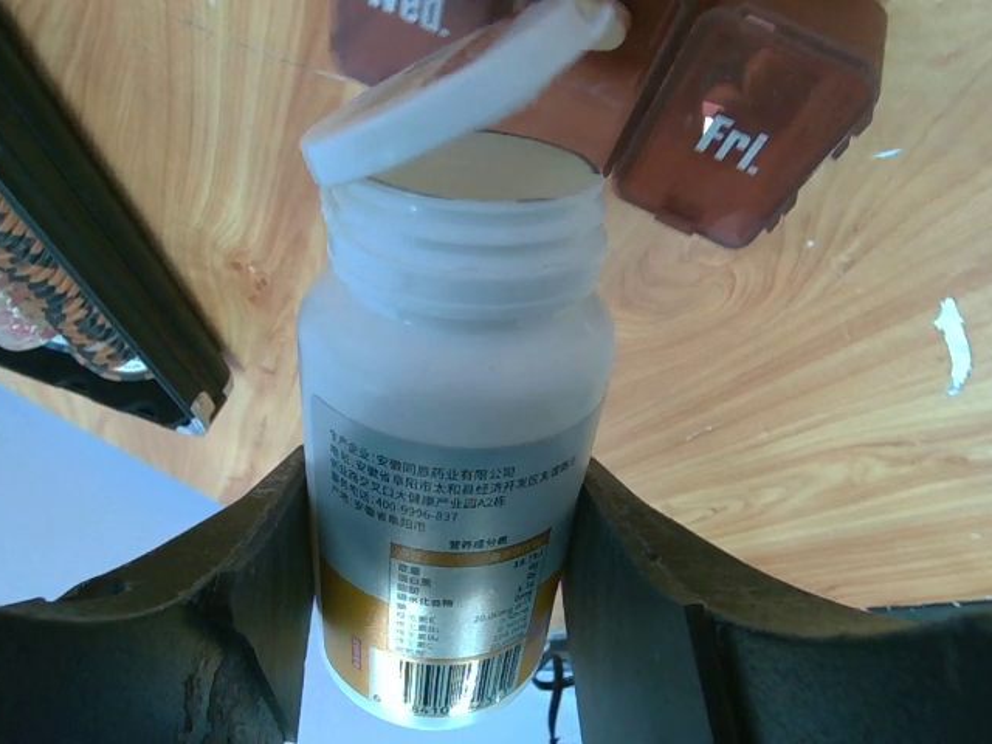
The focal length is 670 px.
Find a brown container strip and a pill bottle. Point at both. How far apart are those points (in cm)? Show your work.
Brown container strip: at (743, 124), depth ≈ 10.3 cm
Pill bottle: at (448, 357), depth ≈ 8.6 cm
Gap across the image ≈ 5.8 cm
Depth gap = 10.3 - 8.6 = 1.7 cm
Total distance = √(gap across the image² + depth gap²) = √(5.8² + 1.7²) = 6.0 cm
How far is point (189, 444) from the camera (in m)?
0.488
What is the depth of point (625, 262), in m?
0.169
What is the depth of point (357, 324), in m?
0.089
